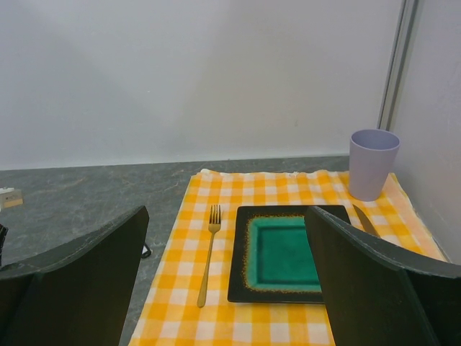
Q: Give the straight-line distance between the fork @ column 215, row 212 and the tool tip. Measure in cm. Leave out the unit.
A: 44.1
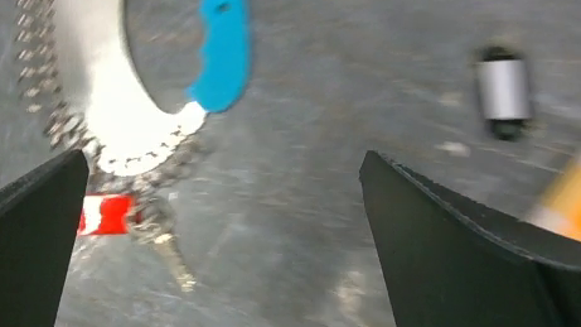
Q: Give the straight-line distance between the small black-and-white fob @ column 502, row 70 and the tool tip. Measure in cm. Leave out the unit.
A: 17.7
